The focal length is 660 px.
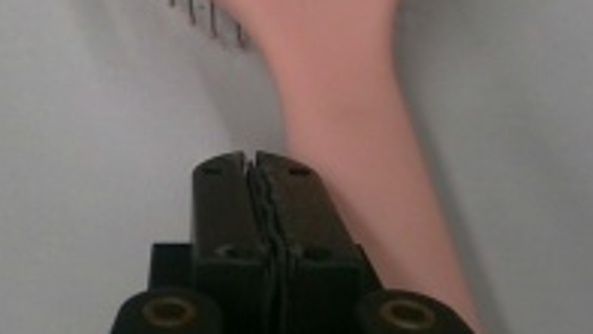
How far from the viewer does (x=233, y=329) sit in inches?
2.89

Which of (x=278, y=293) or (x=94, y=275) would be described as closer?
(x=278, y=293)

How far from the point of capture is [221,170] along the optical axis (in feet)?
0.304

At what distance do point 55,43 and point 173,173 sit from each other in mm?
40

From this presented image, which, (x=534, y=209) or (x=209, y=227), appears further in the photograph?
(x=534, y=209)

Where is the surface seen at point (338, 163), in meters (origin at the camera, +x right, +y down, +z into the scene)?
(0.005, 0.000, 0.087)

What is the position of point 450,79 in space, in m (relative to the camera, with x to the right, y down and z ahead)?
(0.030, -0.018, 0.138)

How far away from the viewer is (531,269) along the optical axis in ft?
0.430

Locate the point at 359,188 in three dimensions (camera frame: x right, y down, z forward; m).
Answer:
(0.008, 0.003, 0.086)

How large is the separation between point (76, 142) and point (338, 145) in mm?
68

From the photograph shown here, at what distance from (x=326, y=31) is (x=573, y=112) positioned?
57 mm

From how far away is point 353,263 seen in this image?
0.072 meters

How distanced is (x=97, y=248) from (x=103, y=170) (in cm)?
1.6

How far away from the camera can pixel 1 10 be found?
13.7cm

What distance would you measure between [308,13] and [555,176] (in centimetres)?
6.0

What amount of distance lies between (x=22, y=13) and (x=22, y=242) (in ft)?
0.168

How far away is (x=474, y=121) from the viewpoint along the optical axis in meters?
0.136

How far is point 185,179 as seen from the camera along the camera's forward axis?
0.131m

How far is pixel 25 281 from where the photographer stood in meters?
0.126

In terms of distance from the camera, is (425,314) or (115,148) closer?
(425,314)

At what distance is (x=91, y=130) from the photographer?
13.3 centimetres
